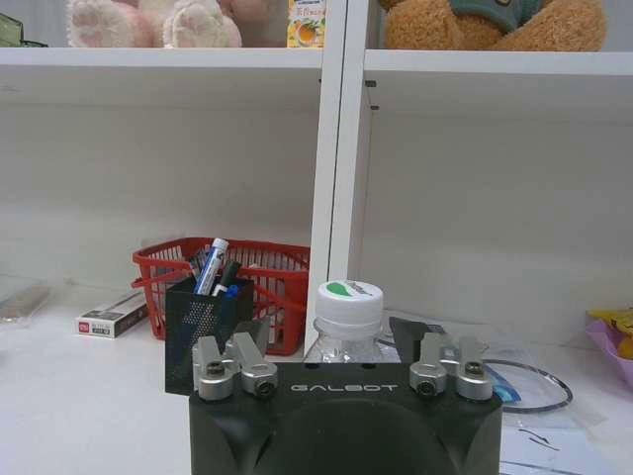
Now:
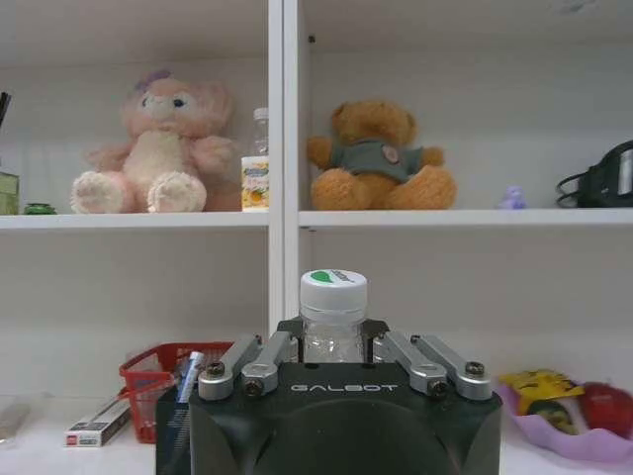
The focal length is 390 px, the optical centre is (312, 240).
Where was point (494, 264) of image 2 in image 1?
[611, 169]
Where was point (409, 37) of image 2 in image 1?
out of view
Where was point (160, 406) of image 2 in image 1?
[172, 296]
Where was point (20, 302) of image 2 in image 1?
[38, 180]
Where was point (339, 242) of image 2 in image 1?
[406, 129]
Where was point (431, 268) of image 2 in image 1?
[523, 169]
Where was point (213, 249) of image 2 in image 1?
[249, 130]
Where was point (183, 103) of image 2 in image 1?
out of view
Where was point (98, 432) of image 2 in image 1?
[111, 322]
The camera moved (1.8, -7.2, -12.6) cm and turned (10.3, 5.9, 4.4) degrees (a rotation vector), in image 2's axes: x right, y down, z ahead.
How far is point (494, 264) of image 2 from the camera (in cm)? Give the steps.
Match in image 1: (611, 169)
Lens distortion: small
Corrected for the turn = (611, 169) rotated by (-10.3, -5.9, -4.4) degrees = (544, 223)
Shift in x = 544 - 494 = 50 px
Pixels from centre = 544 - 312 = 232 px
Depth = (focal length * move right - pixels from centre * move ahead) / shift = (390 * 1.8 - 232 * (-12.6)) / 50 = (702 - (-2923.2)) / 50 = 3625.2 / 50 = 72.5 cm
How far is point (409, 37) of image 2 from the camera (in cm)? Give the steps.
Match in image 1: out of view, so can't triangulate
Depth: about 68.3 cm
